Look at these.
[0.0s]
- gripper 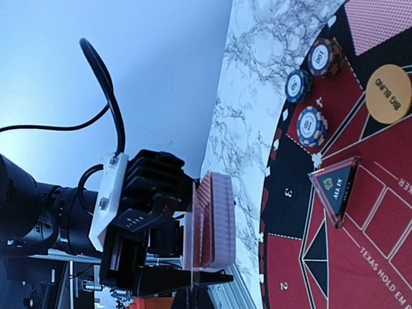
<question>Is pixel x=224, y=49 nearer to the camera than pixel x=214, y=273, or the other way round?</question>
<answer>pixel x=214, y=273</answer>
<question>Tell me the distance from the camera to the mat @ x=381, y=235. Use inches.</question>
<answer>7.0</answer>
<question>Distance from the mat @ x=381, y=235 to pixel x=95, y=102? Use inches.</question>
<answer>25.0</answer>
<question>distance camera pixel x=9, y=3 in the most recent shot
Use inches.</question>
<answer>17.8</answer>
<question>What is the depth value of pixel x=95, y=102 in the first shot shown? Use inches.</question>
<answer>24.2</answer>
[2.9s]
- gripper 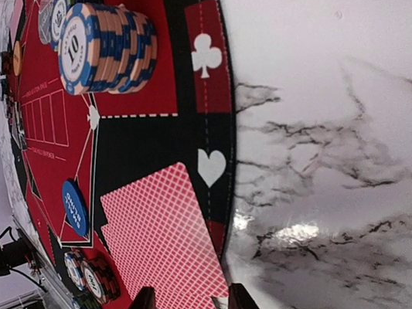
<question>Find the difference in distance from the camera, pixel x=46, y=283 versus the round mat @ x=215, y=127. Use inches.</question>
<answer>14.6</answer>
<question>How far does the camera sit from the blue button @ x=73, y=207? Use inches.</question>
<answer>7.8</answer>
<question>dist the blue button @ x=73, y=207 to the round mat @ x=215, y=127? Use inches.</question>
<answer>6.3</answer>
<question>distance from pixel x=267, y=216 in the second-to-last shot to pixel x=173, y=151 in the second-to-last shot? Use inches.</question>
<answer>16.6</answer>
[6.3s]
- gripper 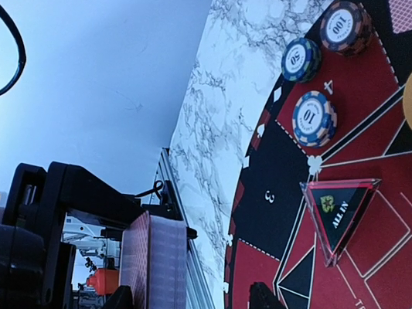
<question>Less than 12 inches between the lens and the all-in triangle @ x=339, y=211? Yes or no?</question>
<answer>yes</answer>
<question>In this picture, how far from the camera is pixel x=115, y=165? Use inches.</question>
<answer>27.4</answer>
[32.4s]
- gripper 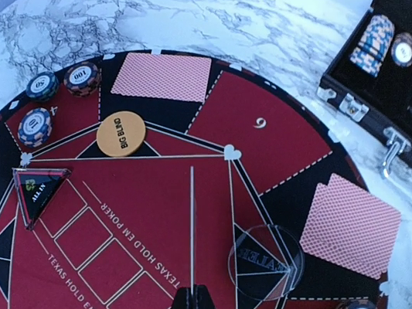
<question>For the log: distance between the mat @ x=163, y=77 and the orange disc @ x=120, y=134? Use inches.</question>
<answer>3.1</answer>
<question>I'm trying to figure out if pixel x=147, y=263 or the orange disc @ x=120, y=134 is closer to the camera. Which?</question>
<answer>pixel x=147, y=263</answer>
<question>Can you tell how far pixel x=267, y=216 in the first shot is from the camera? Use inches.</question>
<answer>14.0</answer>
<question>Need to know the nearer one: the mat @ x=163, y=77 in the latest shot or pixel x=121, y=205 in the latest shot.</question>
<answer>pixel x=121, y=205 in the latest shot</answer>
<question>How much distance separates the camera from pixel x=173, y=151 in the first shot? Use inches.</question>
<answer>28.6</answer>
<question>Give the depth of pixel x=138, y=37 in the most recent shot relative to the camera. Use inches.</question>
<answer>12.3</answer>
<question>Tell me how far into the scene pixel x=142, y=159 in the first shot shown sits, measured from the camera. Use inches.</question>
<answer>5.1</answer>
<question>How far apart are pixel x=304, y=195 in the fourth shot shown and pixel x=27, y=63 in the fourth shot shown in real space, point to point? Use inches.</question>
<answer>14.9</answer>
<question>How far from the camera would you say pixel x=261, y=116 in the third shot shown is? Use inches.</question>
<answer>11.0</answer>
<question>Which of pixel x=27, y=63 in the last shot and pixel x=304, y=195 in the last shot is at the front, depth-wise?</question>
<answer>pixel x=304, y=195 in the last shot</answer>
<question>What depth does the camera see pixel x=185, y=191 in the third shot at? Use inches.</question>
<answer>19.0</answer>
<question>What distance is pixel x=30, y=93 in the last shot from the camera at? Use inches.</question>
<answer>10.0</answer>
